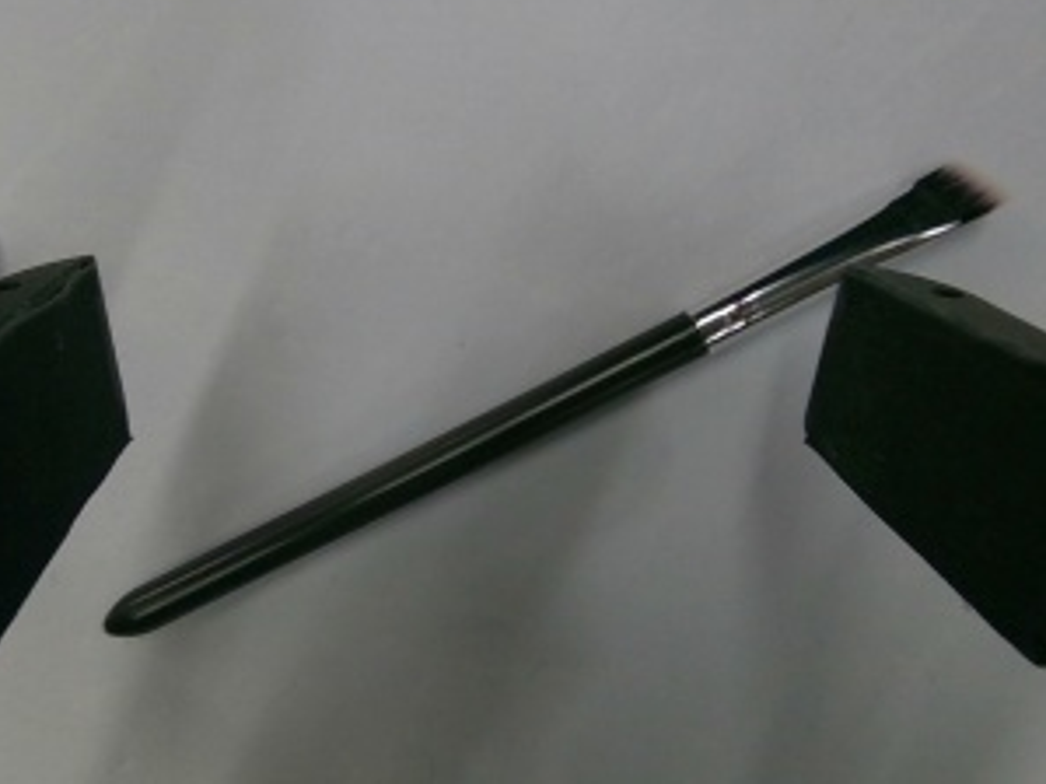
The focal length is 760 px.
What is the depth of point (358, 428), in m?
0.13
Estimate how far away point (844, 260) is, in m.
0.12
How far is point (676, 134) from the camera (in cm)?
12.3
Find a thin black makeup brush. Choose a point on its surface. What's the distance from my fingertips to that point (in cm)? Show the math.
Where the fingertips would meet: at (457, 331), depth ≈ 10.8 cm
Thin black makeup brush: at (523, 418), depth ≈ 12.3 cm
Ahead = object depth - fingertip depth = 12.3 - 10.8 = 1.5 cm
Right of the fingertips ≈ 1.1 cm
Down from the fingertips ≈ 1.3 cm
Straight-line distance = sqrt(ahead^2 + right^2 + down^2) = sqrt(1.5^2 + 1.1^2 + 1.3^2) = 2.3 cm
